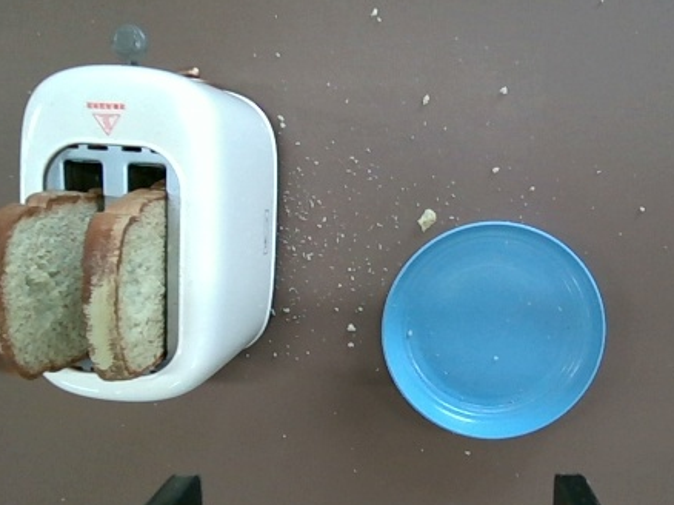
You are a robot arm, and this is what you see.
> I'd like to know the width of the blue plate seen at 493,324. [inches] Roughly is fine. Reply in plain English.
The blue plate seen at 493,324 is approximately 8 inches in width.
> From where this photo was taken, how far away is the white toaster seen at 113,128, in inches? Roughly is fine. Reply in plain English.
From the viewpoint of this photo, the white toaster seen at 113,128 is 15 inches away.
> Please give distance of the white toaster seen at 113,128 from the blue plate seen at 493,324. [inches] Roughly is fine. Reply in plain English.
The Euclidean distance from the white toaster seen at 113,128 to the blue plate seen at 493,324 measures 13 inches.
